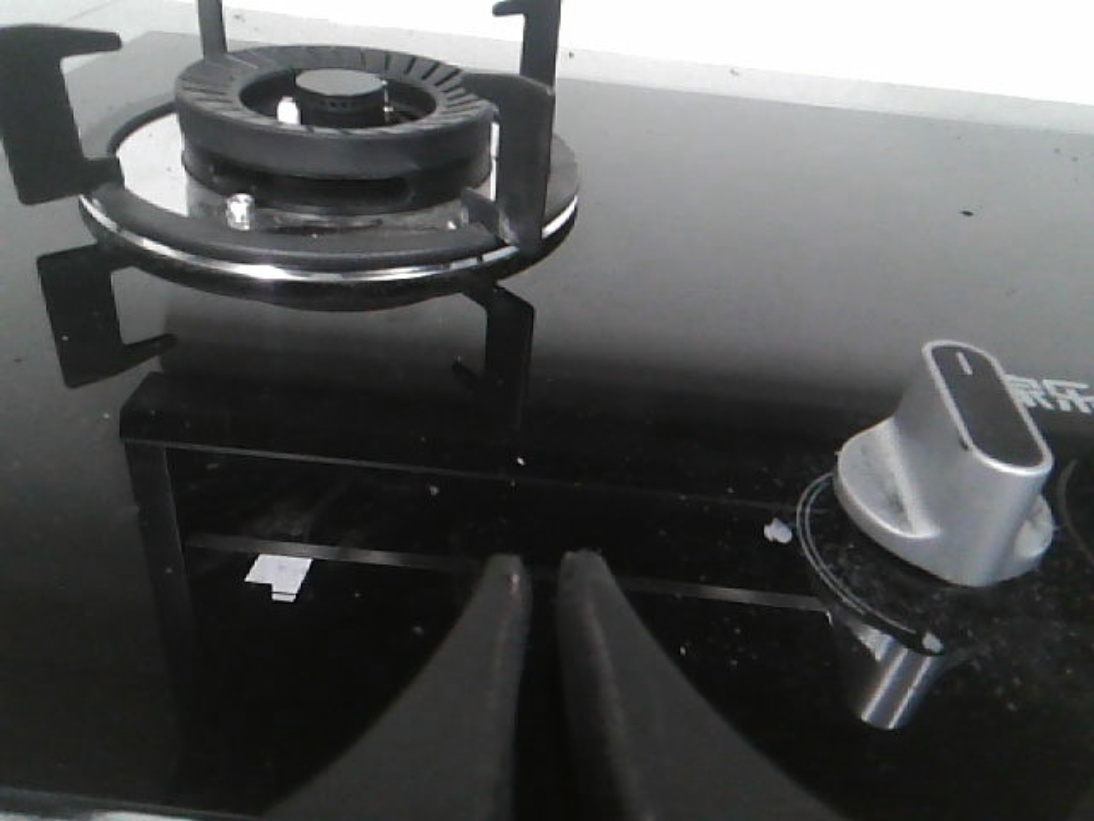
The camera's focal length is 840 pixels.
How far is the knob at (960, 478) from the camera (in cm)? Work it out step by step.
True size ≈ 3.7 cm
Edge pixels: (897, 557), (1020, 406)
Size in pixels = √((1020 − 897)² + (557 − 406)²) = 195 px
Depth = focal length × true size ÷ size in pixels = 840 × 3.7 ÷ 195 = 15.9 cm
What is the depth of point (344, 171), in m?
0.270
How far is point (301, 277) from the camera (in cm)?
25.4
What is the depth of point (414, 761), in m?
0.067
